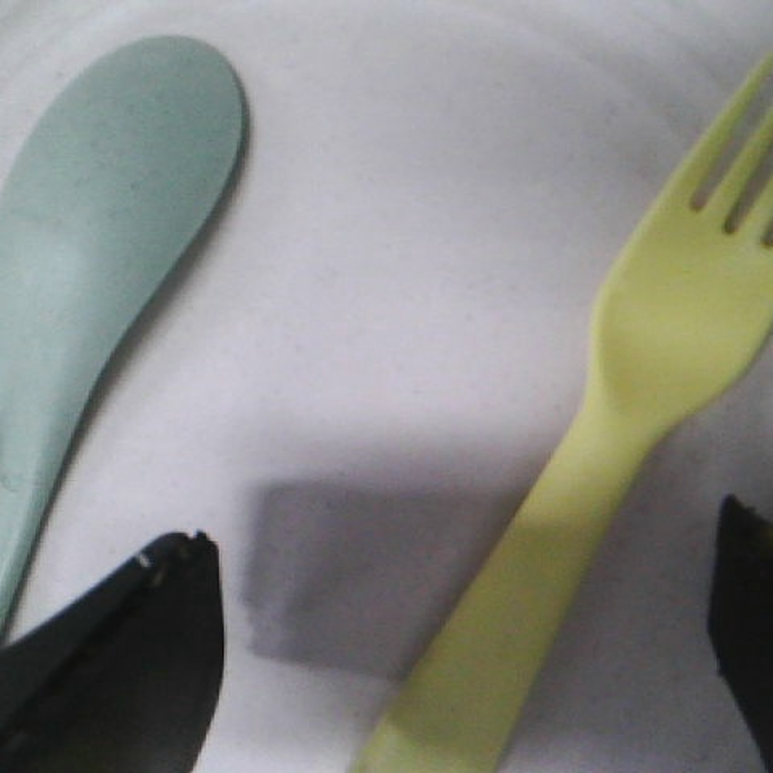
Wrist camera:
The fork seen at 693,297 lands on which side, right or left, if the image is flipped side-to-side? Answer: left
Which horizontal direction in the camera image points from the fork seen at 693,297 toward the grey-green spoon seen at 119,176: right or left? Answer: left
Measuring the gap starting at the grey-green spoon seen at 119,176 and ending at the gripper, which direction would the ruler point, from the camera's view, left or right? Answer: right
